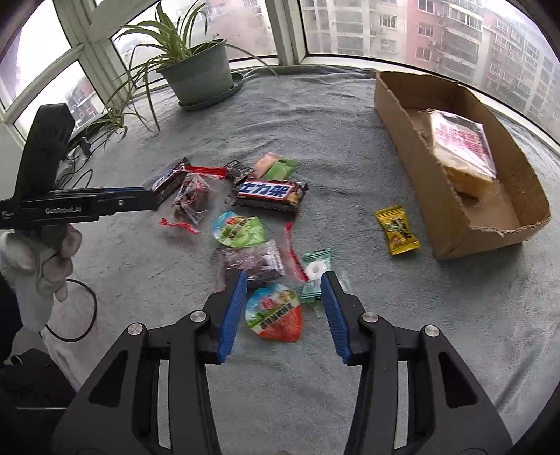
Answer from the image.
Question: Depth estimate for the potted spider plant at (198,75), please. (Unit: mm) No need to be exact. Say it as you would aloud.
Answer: Three hundred seven millimetres

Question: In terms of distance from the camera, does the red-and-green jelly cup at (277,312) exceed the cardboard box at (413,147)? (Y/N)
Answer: N

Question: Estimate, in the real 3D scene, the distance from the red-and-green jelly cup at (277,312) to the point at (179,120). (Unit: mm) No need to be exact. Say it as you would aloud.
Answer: Four hundred millimetres

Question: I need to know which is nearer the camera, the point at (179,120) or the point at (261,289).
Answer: The point at (261,289)

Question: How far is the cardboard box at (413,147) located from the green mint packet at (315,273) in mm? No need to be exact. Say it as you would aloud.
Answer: One hundred fifty-two millimetres

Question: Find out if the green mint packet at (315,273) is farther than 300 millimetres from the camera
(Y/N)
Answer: N

